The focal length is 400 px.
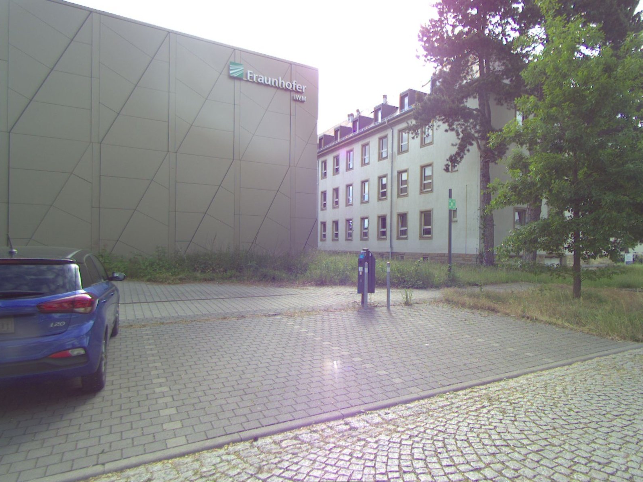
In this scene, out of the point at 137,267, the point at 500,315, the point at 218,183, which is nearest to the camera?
the point at 500,315

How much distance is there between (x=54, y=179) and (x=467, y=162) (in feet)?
74.9

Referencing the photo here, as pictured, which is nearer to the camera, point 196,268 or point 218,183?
point 196,268

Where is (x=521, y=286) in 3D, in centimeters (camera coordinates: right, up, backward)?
(653, -144, -1252)

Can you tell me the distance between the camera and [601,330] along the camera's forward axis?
283 inches

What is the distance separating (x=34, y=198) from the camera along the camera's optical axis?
1525 cm

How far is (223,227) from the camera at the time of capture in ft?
59.8

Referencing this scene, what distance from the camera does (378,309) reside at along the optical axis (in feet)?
30.0

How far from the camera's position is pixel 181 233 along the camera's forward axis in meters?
17.5

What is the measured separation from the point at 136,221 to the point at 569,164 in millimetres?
15526

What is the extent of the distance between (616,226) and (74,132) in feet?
59.9

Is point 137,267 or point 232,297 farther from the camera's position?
point 137,267

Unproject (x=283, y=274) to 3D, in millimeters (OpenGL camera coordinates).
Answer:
(-1347, -1151, -14425)

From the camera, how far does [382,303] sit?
9882 mm

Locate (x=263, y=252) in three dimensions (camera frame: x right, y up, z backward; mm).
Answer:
(-2257, -434, -15648)

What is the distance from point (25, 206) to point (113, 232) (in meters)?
2.89

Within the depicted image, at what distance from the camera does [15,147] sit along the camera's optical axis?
1502 cm

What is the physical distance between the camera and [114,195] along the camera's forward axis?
16.4m

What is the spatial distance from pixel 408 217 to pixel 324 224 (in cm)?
1507

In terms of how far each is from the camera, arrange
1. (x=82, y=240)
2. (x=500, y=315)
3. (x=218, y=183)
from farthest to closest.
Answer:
(x=218, y=183), (x=82, y=240), (x=500, y=315)

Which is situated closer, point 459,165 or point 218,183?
point 218,183

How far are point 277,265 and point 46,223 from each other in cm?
871

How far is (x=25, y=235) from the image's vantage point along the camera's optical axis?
15143mm
